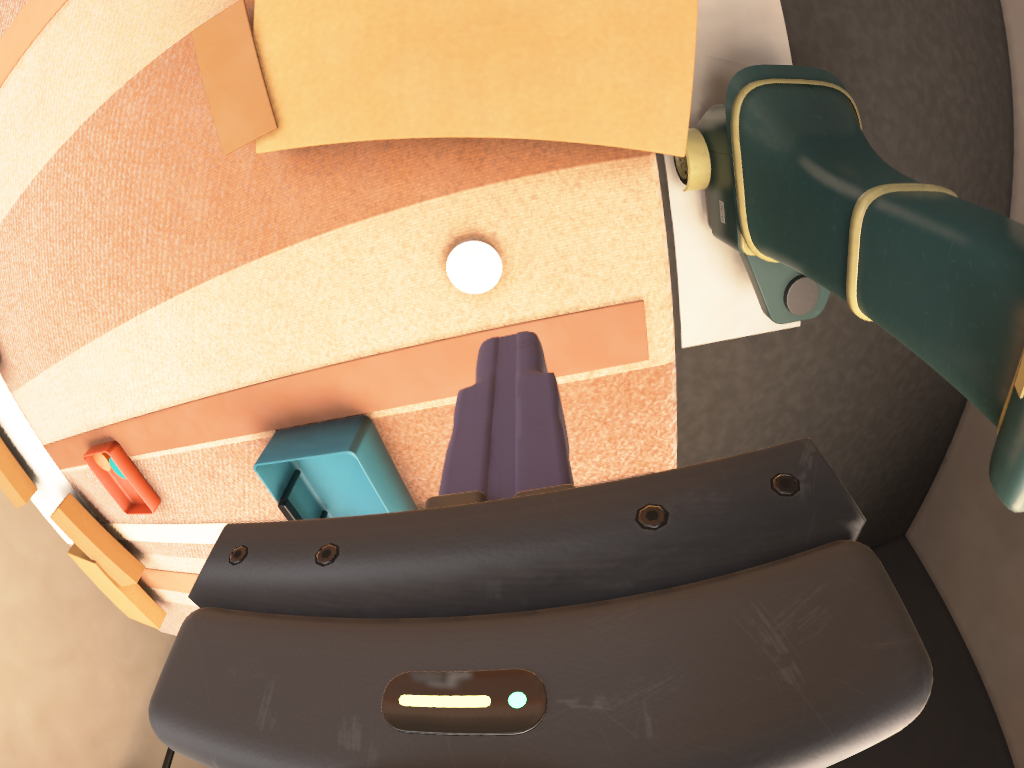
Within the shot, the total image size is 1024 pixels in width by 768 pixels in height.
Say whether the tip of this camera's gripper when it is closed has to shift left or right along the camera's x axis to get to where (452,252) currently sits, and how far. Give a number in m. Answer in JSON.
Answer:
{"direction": "left", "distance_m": 0.047}

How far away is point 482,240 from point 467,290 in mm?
43

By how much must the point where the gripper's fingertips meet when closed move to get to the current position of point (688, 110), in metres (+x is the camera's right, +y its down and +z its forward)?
(0.115, -0.171, 0.084)

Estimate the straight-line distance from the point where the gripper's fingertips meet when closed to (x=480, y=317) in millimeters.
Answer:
230

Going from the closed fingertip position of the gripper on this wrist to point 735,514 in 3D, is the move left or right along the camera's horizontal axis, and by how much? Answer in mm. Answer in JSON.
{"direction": "right", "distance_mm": 30}

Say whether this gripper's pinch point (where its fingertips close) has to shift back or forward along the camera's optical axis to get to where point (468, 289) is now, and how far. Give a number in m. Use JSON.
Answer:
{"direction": "forward", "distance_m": 0.199}

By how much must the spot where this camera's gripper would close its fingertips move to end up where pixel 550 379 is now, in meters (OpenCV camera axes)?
(0.009, 0.007, -0.036)

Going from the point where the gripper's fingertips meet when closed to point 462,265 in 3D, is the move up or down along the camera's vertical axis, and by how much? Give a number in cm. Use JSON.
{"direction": "up", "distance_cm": 8.5}

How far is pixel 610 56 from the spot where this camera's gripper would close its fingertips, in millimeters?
217

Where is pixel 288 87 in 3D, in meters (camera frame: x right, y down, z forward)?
(-0.151, -0.201, 0.227)

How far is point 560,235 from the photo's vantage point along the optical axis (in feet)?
1.102

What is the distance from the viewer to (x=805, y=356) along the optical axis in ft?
4.132

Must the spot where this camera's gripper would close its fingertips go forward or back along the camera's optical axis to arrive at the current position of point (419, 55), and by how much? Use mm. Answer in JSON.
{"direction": "forward", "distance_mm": 69}

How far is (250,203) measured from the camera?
31.6 centimetres

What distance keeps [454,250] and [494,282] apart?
0.135 feet

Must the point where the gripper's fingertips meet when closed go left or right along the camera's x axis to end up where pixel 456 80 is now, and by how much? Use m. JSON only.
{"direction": "left", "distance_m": 0.036}

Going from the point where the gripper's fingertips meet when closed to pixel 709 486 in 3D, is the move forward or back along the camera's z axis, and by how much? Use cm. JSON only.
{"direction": "back", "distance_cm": 9.4}

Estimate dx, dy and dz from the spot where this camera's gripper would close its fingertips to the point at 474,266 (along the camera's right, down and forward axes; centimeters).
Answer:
(-3.0, -8.4, 18.8)

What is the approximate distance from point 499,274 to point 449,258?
42 mm

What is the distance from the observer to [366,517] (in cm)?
7.0
